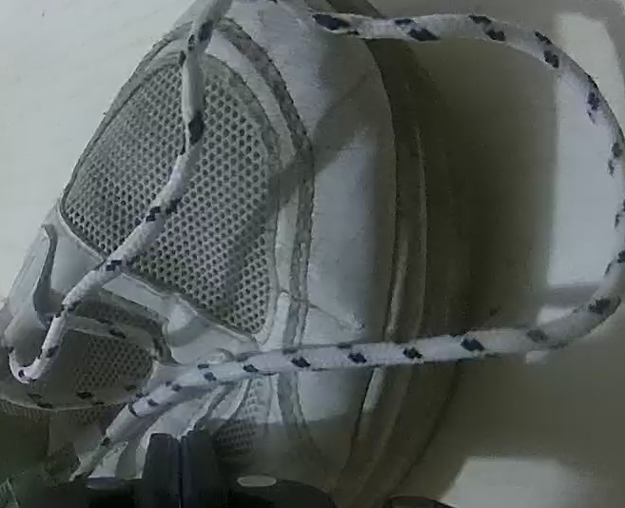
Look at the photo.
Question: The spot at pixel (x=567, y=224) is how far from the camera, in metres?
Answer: The camera is 0.15 metres from the spot at pixel (x=567, y=224).

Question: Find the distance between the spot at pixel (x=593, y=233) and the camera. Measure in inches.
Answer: Around 6 inches.

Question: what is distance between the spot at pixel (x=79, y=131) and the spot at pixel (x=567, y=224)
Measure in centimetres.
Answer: approx 20 centimetres

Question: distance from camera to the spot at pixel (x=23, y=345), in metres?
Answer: Maybe 0.14 metres.

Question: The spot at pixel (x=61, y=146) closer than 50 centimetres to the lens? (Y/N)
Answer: Y

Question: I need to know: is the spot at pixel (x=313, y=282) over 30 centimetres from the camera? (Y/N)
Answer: N

